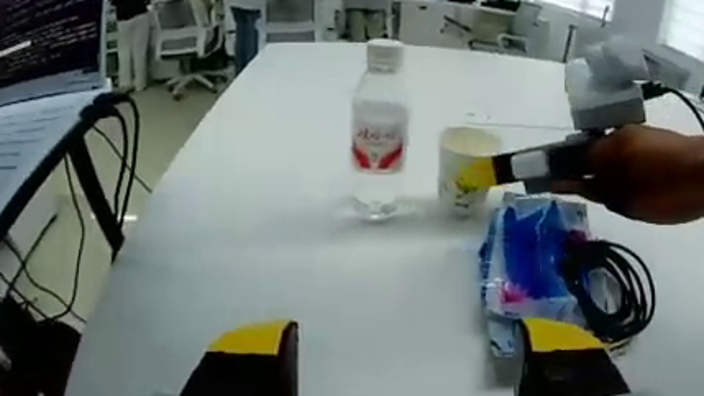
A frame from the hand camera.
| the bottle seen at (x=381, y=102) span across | 4.7 centimeters |
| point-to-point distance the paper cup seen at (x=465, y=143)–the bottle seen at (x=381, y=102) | 10.3 centimeters |
